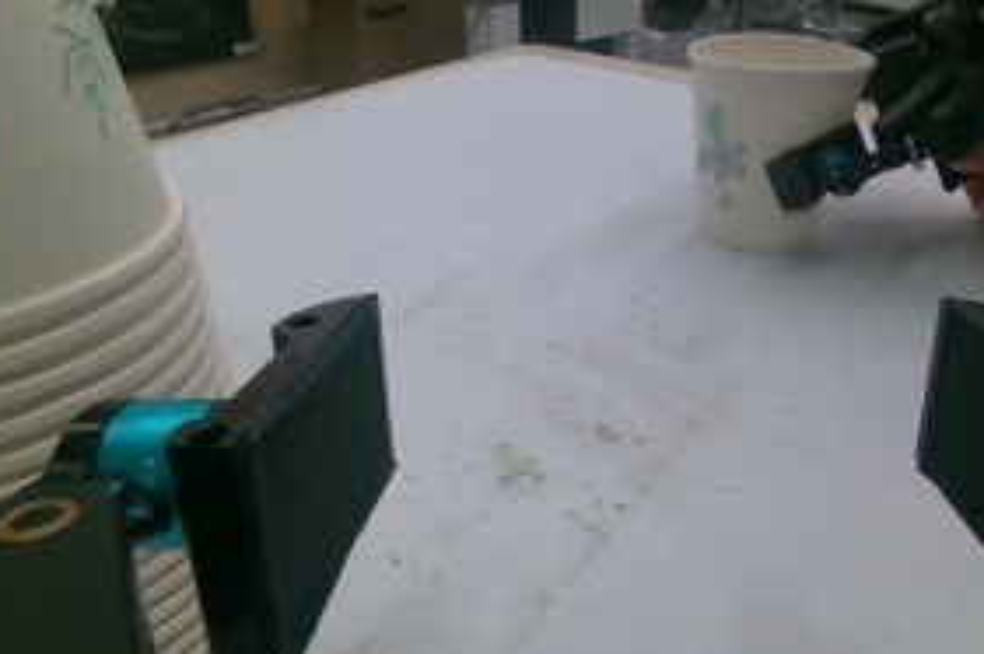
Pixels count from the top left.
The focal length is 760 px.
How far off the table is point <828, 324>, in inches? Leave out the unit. 0.0
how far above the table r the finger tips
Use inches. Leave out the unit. 3.3
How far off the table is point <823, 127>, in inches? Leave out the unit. 2.3
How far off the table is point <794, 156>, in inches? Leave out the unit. 1.9
